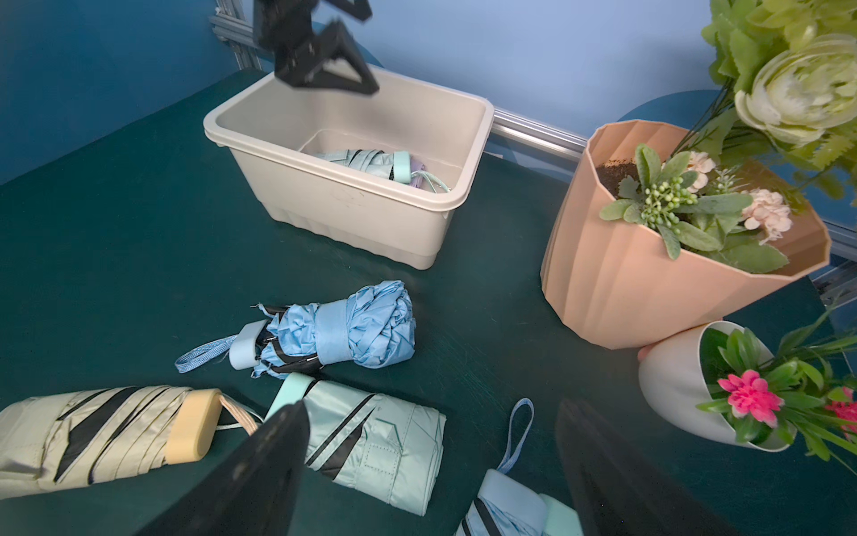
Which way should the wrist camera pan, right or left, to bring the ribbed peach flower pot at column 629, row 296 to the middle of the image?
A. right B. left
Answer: A.
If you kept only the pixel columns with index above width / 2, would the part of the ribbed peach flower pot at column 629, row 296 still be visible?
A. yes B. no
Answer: A.
